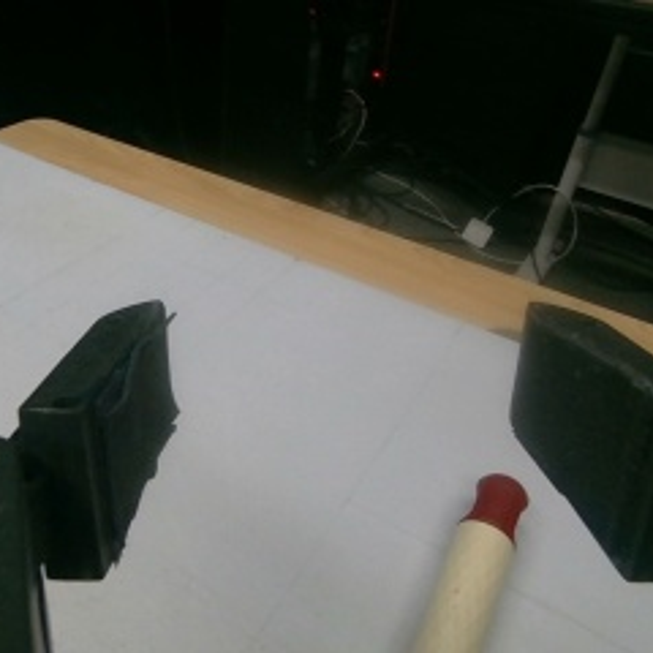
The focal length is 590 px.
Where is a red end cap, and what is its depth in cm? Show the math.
Pixel: (501, 499)
Opposite edges: (477, 493), (520, 511)
Span in the image = sqrt((520 - 477)**2 + (511 - 493)**2) = 47 px
True span ~ 1.8 cm
Distance from the camera = focal length * true span / span in the image = 590 * 1.8 / 47 = 22.6 cm
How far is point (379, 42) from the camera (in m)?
1.763
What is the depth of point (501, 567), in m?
0.221
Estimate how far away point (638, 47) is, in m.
1.245
